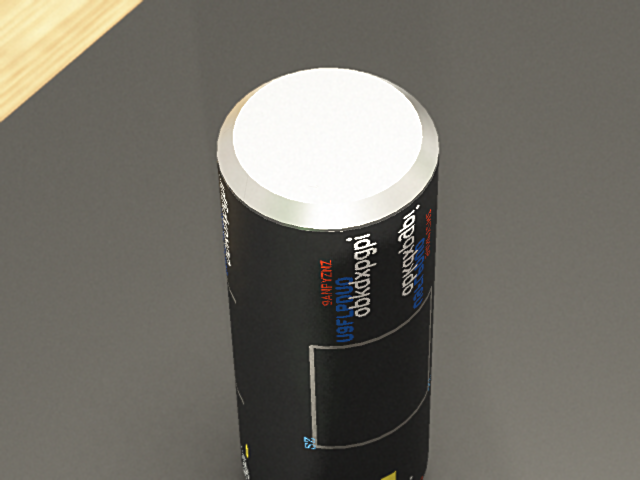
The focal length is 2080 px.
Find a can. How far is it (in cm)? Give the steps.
Pixel: (330, 275)
Endpoints: (226, 274), (434, 274)
Apparent span = 434 - 226 = 208 px
True span ~ 5.2 cm
Depth = focal length * true span / apparent span = 2080 * 5.2 / 208 = 52.0 cm
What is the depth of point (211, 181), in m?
0.666
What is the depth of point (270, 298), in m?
0.503
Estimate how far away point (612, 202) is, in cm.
65.7
